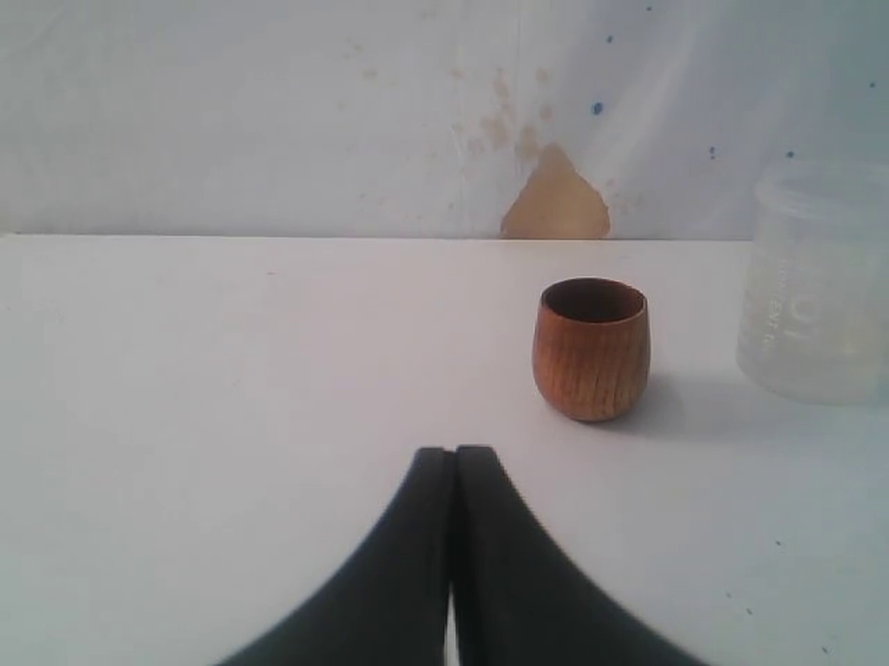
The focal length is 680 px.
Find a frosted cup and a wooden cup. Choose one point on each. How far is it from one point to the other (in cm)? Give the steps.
Frosted cup: pixel (813, 332), depth ≈ 44.8 cm
Wooden cup: pixel (591, 357), depth ≈ 41.6 cm
Difference in the image plane ≈ 15.1 cm
Depth difference = 44.8 − 41.6 = 3.2 cm
Straight-line distance = √(difference in the image plane² + depth difference²) = √(15.1² + 3.2²) = 15.4 cm
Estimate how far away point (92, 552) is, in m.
0.365
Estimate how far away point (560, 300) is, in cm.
46.4
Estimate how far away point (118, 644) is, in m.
0.316
